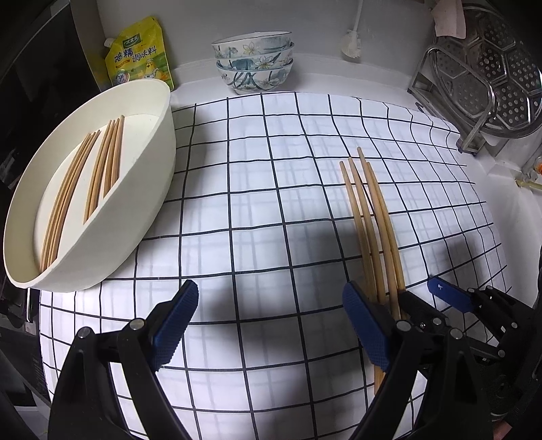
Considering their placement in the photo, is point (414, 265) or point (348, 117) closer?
point (414, 265)

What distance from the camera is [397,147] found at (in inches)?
9.49

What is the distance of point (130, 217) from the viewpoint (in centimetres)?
13.1

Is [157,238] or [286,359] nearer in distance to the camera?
[286,359]

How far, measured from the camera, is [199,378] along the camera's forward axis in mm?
124

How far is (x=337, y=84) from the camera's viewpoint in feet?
1.05

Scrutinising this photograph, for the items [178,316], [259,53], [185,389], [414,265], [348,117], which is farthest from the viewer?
[348,117]

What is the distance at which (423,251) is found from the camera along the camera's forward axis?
6.89 inches

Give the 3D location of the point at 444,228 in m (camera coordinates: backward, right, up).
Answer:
(-0.187, 0.212, -0.002)

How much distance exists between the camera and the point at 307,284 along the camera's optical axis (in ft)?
0.53

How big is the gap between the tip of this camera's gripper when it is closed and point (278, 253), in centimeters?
4.5

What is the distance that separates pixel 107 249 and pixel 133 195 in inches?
1.81

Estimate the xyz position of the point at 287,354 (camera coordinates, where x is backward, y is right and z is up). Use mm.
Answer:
(-137, 13, -97)

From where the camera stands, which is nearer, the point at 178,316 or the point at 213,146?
the point at 178,316

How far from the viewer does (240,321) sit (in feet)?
0.48

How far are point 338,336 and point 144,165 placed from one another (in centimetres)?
19.6

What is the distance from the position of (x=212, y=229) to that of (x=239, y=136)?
0.405ft

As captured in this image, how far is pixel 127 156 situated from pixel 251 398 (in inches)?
10.81

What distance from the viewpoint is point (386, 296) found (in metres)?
0.16

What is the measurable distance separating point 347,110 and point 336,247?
8.01 inches

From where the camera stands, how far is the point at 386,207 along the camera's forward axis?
197mm

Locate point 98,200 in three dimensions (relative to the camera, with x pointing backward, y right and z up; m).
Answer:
(-0.166, -0.186, 0.028)

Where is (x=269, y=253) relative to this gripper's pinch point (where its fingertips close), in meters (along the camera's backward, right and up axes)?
(-0.042, -0.001, 0.013)

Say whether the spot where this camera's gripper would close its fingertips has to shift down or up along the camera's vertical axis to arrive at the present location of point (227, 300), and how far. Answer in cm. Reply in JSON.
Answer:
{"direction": "down", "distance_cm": 2.3}

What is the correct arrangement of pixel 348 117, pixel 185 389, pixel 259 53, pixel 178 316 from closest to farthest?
1. pixel 178 316
2. pixel 185 389
3. pixel 259 53
4. pixel 348 117

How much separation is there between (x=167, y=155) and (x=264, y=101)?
0.16m

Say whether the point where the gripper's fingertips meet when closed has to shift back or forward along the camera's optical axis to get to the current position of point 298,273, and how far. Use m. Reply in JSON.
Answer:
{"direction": "forward", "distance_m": 0.035}
